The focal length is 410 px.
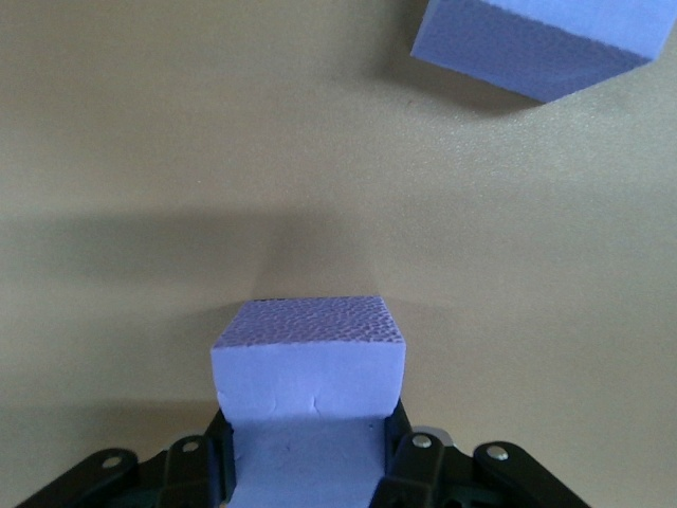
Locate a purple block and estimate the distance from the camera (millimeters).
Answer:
(307,365), 128 millimeters

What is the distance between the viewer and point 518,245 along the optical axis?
0.176m

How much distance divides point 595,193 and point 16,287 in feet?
0.847

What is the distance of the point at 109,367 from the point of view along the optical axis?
0.624 feet

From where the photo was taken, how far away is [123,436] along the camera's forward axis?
197 millimetres

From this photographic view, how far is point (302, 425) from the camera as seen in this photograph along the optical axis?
0.133m

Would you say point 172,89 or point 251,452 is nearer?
point 251,452

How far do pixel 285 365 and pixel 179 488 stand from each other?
0.045 metres

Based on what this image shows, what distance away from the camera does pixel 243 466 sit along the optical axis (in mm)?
134

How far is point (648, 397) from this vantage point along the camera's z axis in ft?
0.618

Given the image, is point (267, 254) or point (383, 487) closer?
point (383, 487)

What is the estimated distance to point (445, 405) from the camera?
0.191m

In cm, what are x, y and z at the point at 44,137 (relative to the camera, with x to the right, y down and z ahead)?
(-12.5, -5.0, 17.1)

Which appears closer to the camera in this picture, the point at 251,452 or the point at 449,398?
the point at 251,452

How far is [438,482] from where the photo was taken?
0.100 m

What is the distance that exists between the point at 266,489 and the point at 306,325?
56 millimetres

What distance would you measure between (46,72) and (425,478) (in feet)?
0.666

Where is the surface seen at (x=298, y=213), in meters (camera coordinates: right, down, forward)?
(-0.018, -0.018, 0.174)
